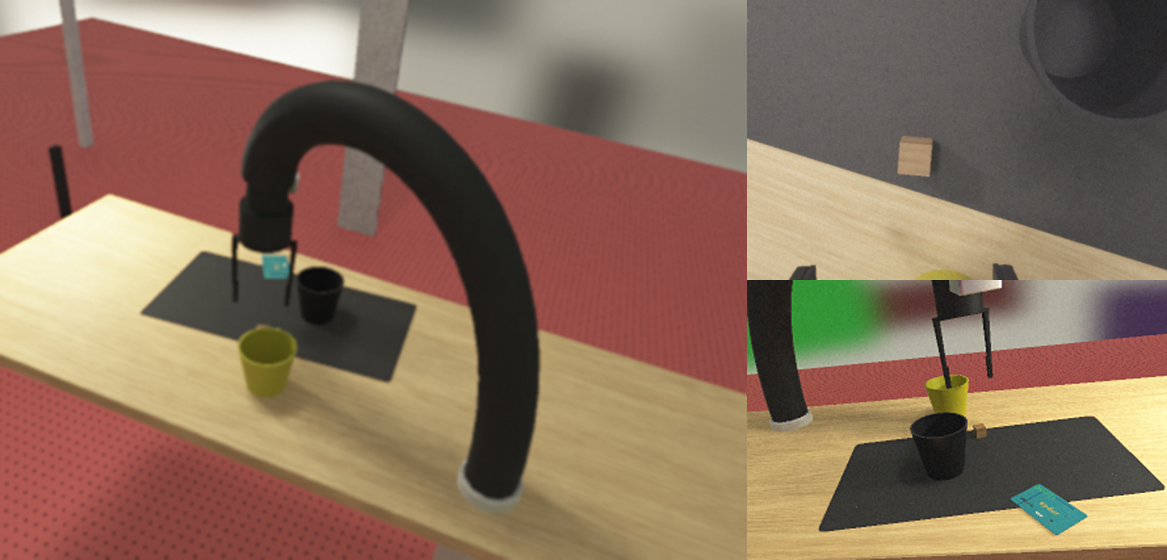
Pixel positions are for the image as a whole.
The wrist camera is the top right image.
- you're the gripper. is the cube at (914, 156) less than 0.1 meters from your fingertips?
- yep
